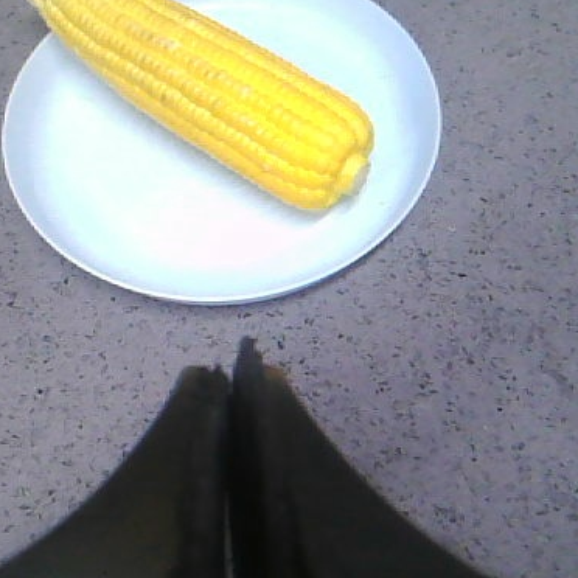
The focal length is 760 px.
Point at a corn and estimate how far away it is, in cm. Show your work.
Pixel: (286, 131)
Opposite edges: (161, 122), (218, 24)
Size in pixels = sqrt((218 - 161)**2 + (122 - 24)**2) = 113 px
Actual size ~ 4.5 cm
Depth = focal length * actual size / size in pixels = 760 * 4.5 / 113 = 30.3 cm
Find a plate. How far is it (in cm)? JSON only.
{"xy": [148, 213], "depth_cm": 31.6}
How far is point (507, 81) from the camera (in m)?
0.348
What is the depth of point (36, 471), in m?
0.267
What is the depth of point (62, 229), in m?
0.303
